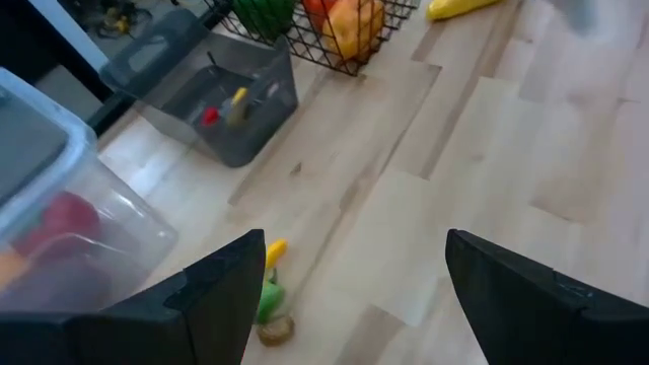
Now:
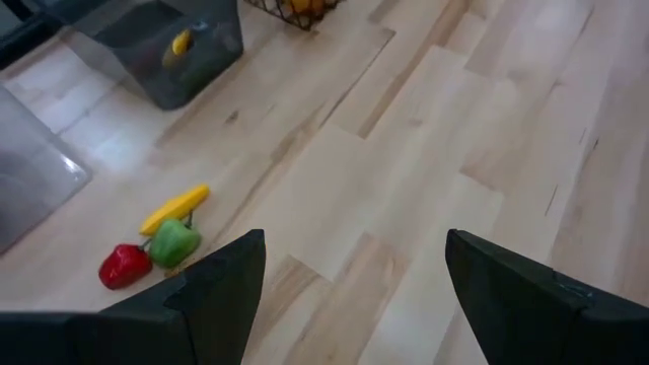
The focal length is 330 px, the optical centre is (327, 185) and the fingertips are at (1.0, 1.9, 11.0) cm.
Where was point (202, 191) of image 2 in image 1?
[281, 245]
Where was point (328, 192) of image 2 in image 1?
[399, 237]
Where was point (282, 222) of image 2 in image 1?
[360, 271]
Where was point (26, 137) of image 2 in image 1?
[119, 205]
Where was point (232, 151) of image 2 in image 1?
[301, 203]
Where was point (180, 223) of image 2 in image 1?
[267, 280]
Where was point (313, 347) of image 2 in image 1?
out of view
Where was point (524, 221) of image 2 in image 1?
[609, 252]
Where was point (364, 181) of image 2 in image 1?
[434, 223]
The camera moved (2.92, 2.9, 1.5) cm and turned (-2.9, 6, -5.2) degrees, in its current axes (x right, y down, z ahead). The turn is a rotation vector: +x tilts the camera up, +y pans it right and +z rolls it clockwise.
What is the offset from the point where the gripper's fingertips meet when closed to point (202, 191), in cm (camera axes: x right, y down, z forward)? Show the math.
Match in image 1: (281, 245)
Lens distortion: small
With the camera's turn undone = (281, 245) rotated by (2.9, -6, 5.2) degrees = (241, 223)
Disparity in x = 241 - 202 = 39 px
Pixels from centre = 241 - 327 = -86 px
Depth = (focal length × move right - pixels from centre × move ahead) / disparity = (330 × 2.92 - (-86) × 1.5) / 39 = (963.6 - (-129)) / 39 = 1092.6 / 39 = 28.0 cm
Right of the camera = (x - centre x) × depth / focal length = (202 - 327) × 28.0 / 330 = -10.6 cm
Down from the camera = (y - centre y) × depth / focal length = (191 - 185) × 28.0 / 330 = 0.5 cm
From the fingertips = (right, down, depth) - fingertips = (-10.6, 0.5, 28.0) - (1.0, 1.9, 11.0) = (-11.6, -1.4, 17.0) cm
Between the fingers? no
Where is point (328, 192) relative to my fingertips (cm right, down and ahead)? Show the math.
Match in image 1: (399, 237)
Lens distortion: small
With the camera's turn undone = (399, 237) rotated by (2.9, -6, 5.2) degrees = (359, 224)
Disparity in y = 224 - 192 = 32 px
Pixels from centre = 224 - 185 = 39 px
Depth = (focal length × move down - pixels from centre × move ahead) / disparity = (330 × 2.9 - 39 × 1.5) / 32 = (957 - 58.5) / 32 = 898.5 / 32 = 28.1 cm
Right of the camera = (x - centre x) × depth / focal length = (328 - 327) × 28.1 / 330 = 0.1 cm
Down from the camera = (y - centre y) × depth / focal length = (192 - 185) × 28.1 / 330 = 0.6 cm
From the fingertips = (right, down, depth) - fingertips = (0.1, 0.6, 28.1) - (1.0, 1.9, 11.0) = (-0.9, -1.3, 17.1) cm
Between the fingers? no
